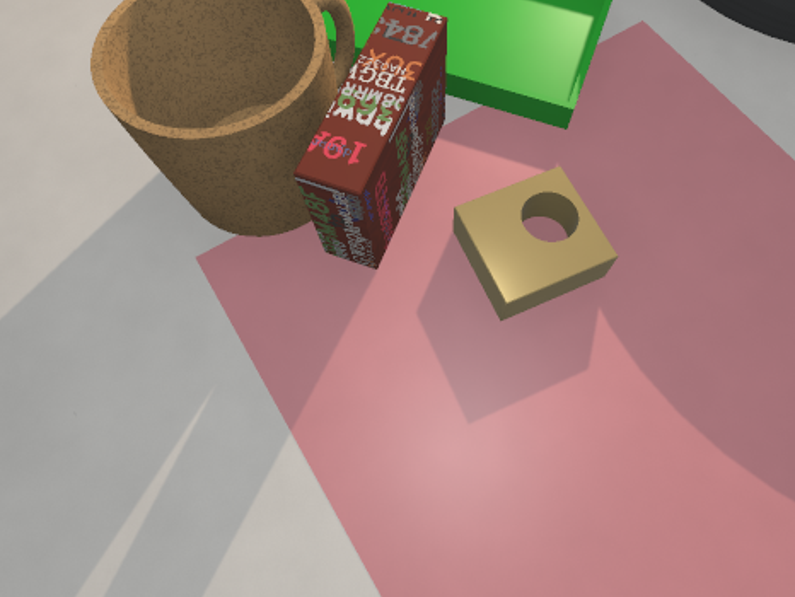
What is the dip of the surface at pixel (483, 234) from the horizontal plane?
1°.
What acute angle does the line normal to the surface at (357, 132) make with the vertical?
0°.
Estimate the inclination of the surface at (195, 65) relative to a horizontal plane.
88°.
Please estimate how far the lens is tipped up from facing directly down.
23°.
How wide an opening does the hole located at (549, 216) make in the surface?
29 millimetres.
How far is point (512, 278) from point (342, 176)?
92 millimetres.
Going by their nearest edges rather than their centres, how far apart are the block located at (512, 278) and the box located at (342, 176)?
29 millimetres.
